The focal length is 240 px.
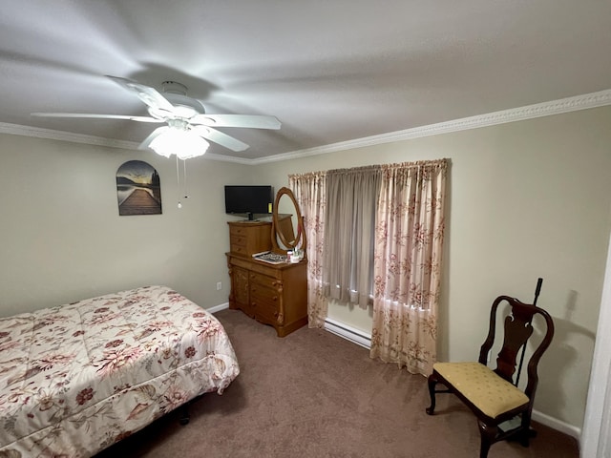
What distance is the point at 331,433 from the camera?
1702 mm

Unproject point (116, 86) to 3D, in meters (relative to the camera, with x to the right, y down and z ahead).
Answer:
(-1.10, -0.83, 1.39)

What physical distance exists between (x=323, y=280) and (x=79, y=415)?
227 centimetres

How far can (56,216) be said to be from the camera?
7.68 ft

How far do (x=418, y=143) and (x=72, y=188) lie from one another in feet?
11.3

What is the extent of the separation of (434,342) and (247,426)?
169cm

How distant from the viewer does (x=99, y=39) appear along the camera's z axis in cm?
99

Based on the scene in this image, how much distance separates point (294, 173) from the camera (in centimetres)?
326

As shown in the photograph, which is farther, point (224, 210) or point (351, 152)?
point (224, 210)

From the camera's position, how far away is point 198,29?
0.94 m

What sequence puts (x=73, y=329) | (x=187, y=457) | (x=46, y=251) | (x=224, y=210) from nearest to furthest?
1. (x=187, y=457)
2. (x=73, y=329)
3. (x=46, y=251)
4. (x=224, y=210)

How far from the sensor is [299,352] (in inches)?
103

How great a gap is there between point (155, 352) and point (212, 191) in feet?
7.62

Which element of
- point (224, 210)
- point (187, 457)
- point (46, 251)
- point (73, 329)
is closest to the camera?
point (187, 457)

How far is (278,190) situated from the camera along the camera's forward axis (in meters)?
3.49

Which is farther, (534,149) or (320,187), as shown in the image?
(320,187)

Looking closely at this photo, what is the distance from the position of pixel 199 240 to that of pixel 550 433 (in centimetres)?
389

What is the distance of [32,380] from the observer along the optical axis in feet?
4.42

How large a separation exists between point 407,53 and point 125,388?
2.44 meters

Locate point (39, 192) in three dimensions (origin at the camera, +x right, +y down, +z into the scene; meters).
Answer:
(-2.51, -0.35, 2.25)

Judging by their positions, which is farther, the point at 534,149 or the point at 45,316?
the point at 45,316

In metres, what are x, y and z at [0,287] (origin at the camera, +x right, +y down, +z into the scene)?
(-2.75, 0.53, 2.15)

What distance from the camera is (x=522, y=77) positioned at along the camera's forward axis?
129 centimetres
